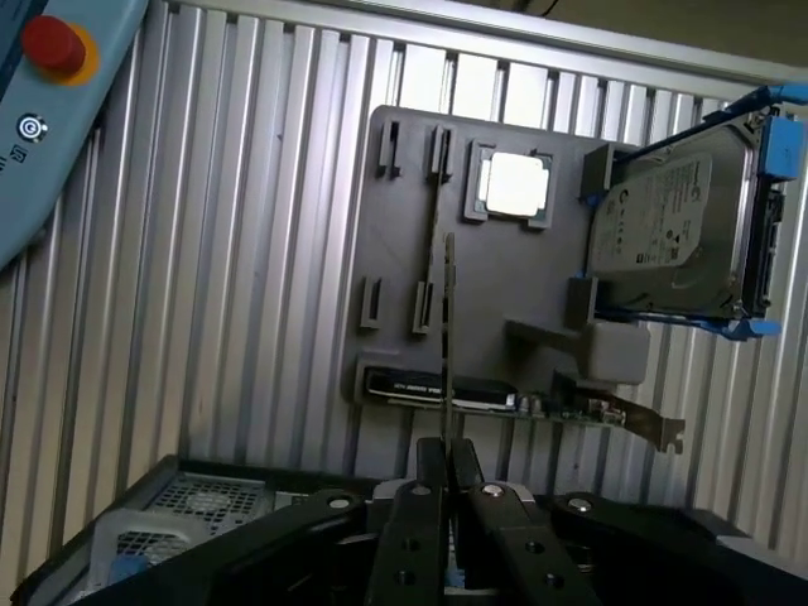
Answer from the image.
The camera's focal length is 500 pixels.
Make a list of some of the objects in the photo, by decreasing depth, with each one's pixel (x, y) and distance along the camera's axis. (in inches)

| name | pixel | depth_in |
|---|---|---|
| gray plastic tray | [518, 269] | 14.5 |
| hard drive | [686, 226] | 10.5 |

